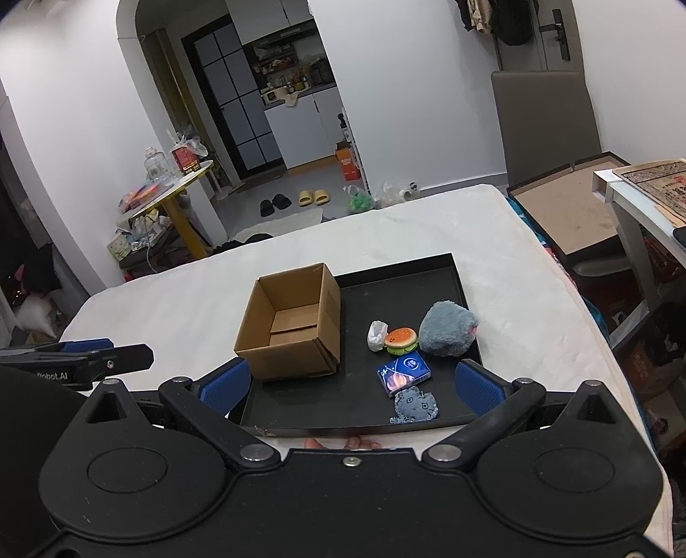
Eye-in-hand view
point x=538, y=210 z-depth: 67.8cm.
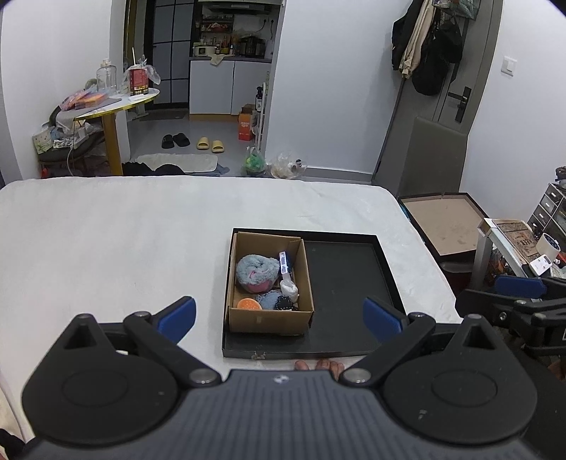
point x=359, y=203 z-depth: 93.9cm.
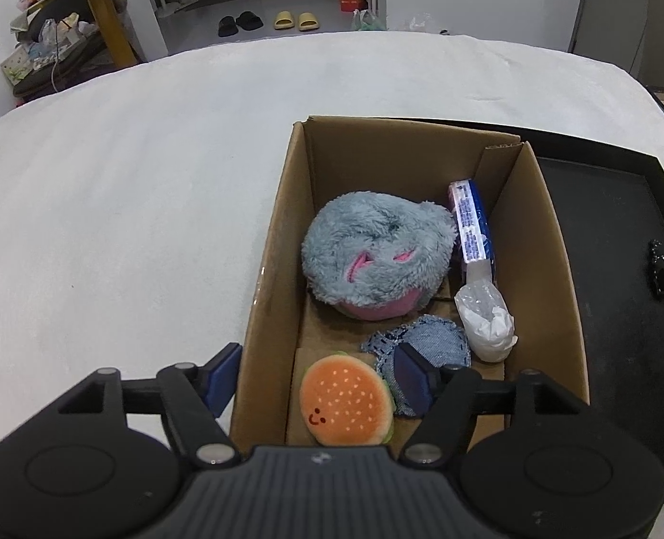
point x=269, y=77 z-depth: 45.5cm.
